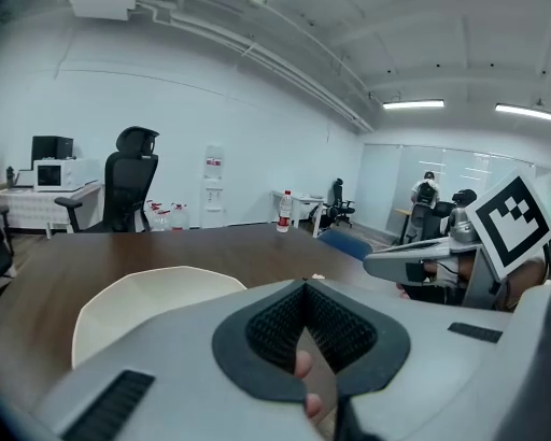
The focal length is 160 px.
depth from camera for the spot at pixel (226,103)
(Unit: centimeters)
231.5 cm.
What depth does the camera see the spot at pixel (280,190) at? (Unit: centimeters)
340.0 cm.
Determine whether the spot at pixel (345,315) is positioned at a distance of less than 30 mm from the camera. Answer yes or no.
No.
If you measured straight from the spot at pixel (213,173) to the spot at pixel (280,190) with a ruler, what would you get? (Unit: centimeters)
141.6 cm.
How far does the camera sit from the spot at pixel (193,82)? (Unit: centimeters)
191.6 cm.
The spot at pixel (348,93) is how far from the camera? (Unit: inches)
132.1 in.
